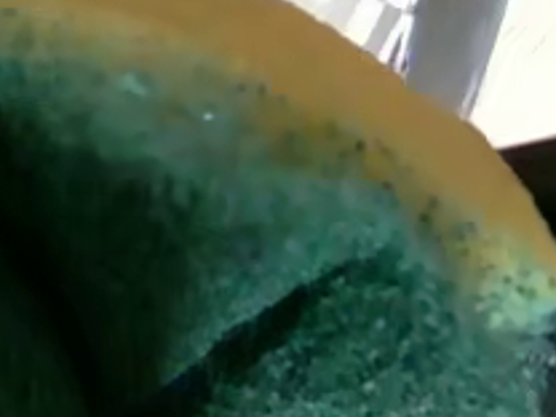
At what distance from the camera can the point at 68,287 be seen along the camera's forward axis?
70mm

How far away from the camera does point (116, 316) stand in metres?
0.071

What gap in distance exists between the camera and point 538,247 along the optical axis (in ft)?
0.256

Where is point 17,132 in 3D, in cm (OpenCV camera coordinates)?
(-1.9, -0.6, 6.3)

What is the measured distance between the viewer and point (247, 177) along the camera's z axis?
0.219 feet

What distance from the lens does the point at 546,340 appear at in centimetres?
8.0

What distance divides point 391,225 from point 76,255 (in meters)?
0.024

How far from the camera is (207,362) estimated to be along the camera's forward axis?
0.074 meters

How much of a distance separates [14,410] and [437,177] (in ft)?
0.123

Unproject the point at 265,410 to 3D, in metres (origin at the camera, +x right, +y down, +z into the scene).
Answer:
(-0.001, 0.017, 0.076)

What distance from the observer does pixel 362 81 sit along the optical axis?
0.250 feet

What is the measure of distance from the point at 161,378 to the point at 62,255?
0.014 metres

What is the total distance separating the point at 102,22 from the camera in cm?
6.2

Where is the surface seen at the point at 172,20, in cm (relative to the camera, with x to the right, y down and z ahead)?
(-0.8, -1.4, 6.5)

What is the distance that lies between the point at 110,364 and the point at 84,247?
0.011 meters

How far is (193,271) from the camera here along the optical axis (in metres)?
0.070
